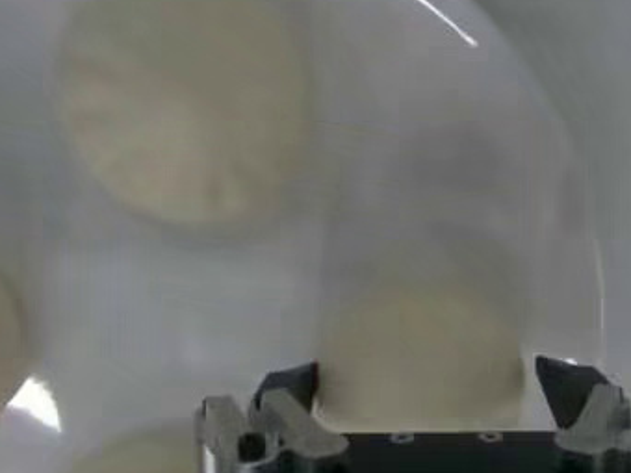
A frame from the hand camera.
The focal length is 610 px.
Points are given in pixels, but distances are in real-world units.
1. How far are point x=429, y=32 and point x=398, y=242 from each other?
Looks like 8.6 cm.
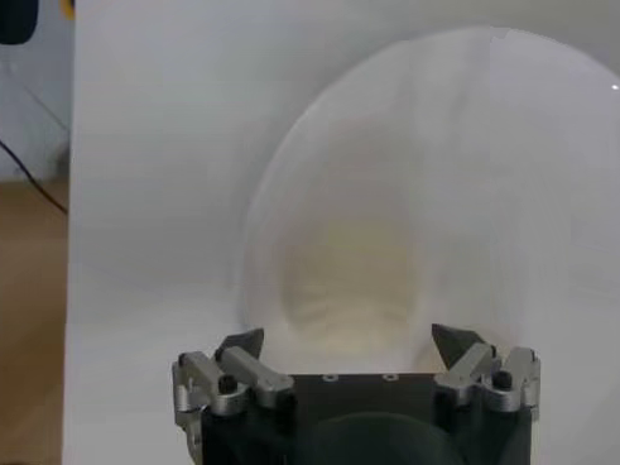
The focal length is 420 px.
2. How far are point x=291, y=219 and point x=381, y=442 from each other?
Looks like 14.7 cm.
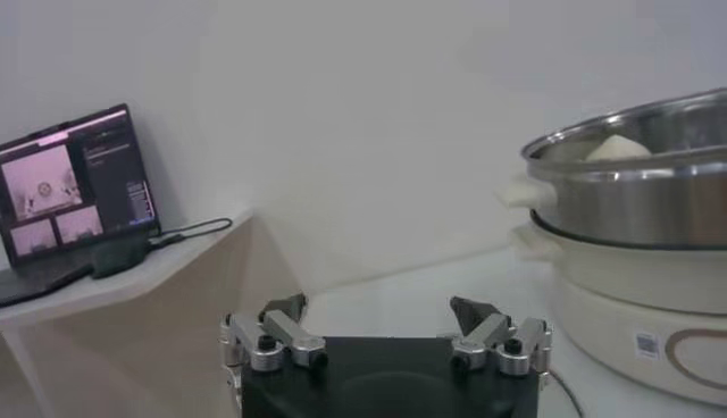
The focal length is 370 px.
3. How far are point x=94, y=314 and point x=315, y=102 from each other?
Looks like 68.4 cm.
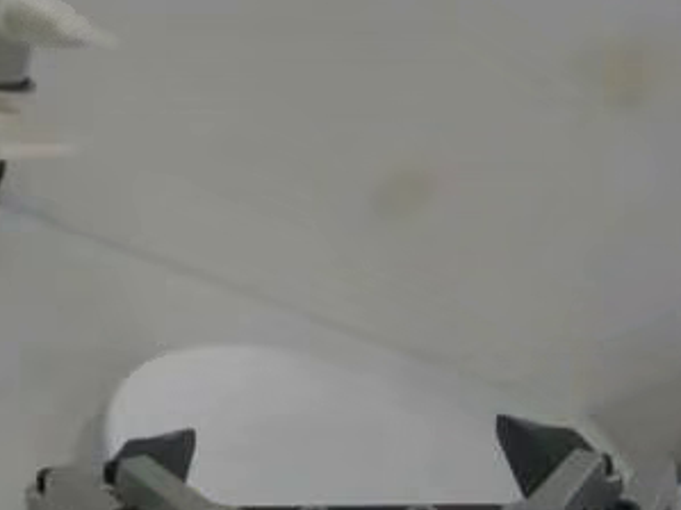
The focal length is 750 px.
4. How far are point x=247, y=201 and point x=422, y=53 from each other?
Looks like 20.9 cm.
